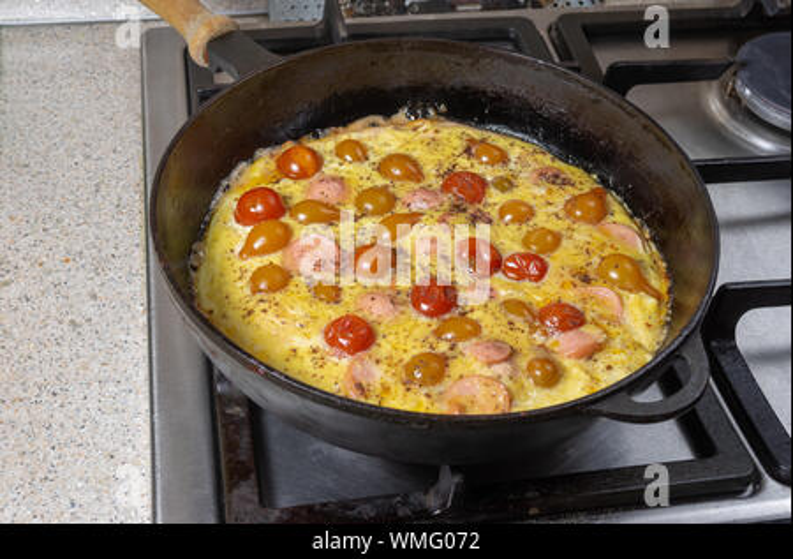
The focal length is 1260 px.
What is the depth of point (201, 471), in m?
0.593
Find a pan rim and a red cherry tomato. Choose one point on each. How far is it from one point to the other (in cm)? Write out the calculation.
Pan rim: at (400, 413), depth: about 52.5 cm
Red cherry tomato: at (258, 207), depth: about 67.9 cm
Offset across the image: about 12.1 cm
Depth offset = 67.9 - 52.5 = 15.4 cm
Total distance = sqrt(offset across the image^2 + depth offset^2) = sqrt(12.1^2 + 15.4^2) = 19.6 cm
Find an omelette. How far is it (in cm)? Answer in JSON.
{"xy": [432, 270], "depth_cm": 67.1}
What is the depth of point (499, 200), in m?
0.715
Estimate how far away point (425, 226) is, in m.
0.691
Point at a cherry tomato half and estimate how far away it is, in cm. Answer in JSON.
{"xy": [349, 334], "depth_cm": 62.2}
